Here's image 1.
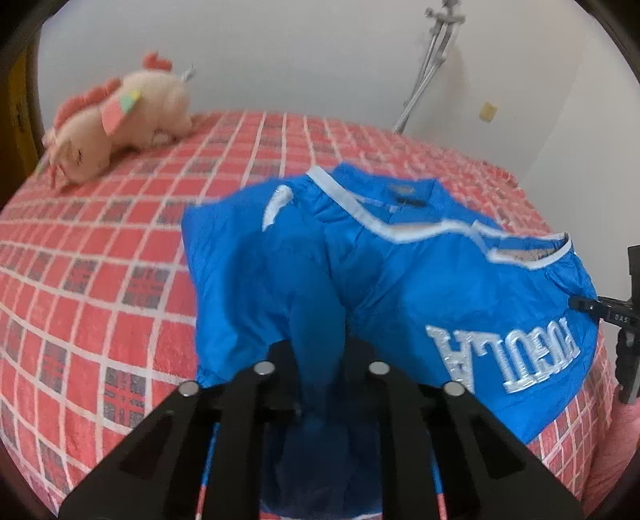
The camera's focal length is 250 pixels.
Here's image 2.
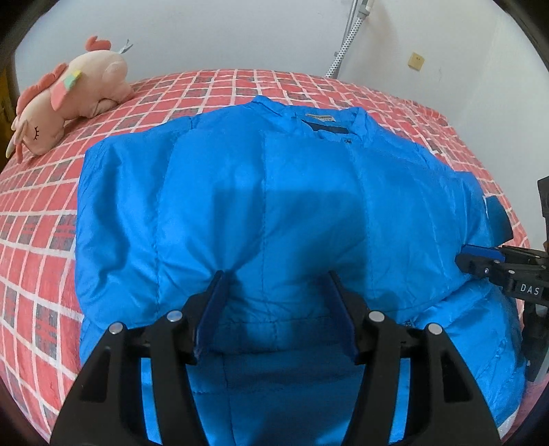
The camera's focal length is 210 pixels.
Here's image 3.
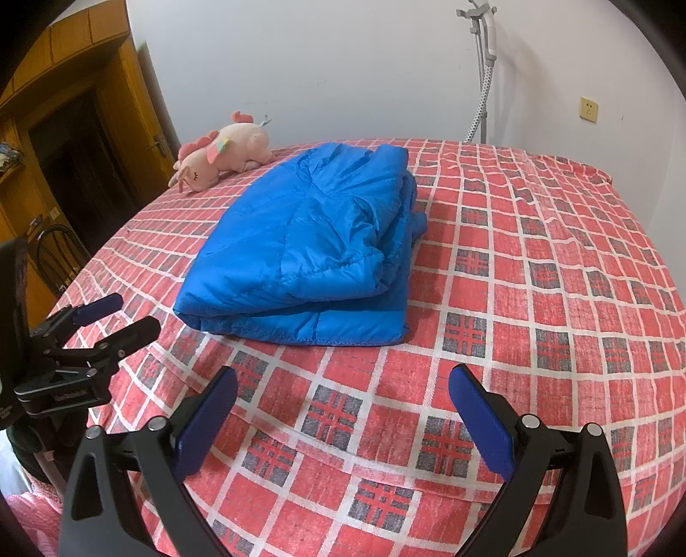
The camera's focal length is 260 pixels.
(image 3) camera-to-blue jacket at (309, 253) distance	185 millimeters
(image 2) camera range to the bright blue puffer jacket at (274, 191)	130 millimeters
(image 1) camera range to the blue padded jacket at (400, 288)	155 millimeters
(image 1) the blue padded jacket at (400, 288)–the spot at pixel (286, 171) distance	253 millimeters
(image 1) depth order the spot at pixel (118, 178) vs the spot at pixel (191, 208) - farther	the spot at pixel (118, 178)
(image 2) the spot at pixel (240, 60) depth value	669 millimeters
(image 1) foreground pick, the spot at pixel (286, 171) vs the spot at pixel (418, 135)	the spot at pixel (286, 171)
